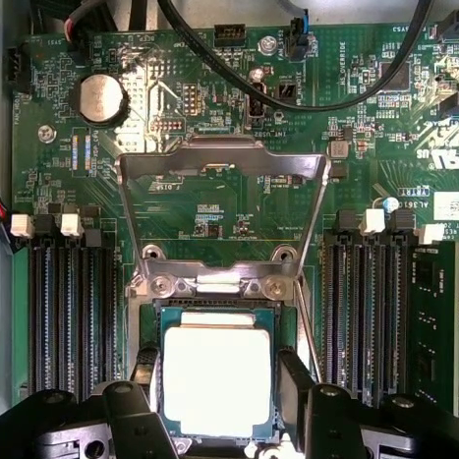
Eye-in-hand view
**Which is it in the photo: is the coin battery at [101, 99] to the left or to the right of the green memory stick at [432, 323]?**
left

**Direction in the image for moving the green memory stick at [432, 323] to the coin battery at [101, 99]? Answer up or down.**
up

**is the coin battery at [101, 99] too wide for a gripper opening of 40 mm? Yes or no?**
no

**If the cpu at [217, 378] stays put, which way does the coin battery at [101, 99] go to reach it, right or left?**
right

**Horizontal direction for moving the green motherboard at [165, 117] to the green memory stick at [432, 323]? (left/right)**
right

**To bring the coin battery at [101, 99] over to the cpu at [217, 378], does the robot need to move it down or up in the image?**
down

